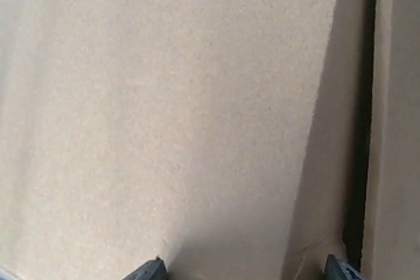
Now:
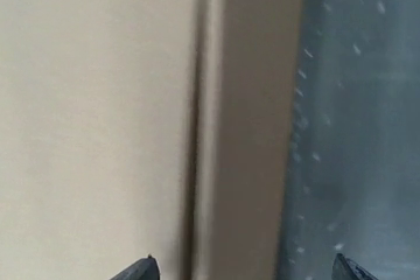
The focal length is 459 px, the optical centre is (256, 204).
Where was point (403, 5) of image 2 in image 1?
out of view
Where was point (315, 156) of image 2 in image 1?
out of view
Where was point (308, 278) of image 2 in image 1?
out of view
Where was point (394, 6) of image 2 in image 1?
out of view
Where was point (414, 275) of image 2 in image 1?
out of view
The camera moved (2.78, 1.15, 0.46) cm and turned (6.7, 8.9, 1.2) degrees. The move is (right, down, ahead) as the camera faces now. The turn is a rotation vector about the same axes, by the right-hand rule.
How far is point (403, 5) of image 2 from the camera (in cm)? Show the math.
Same point in image 1: out of view, so can't triangulate
Depth: about 16.5 cm
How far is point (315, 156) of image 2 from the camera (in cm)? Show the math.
Same point in image 1: out of view, so can't triangulate
Depth: about 19.7 cm
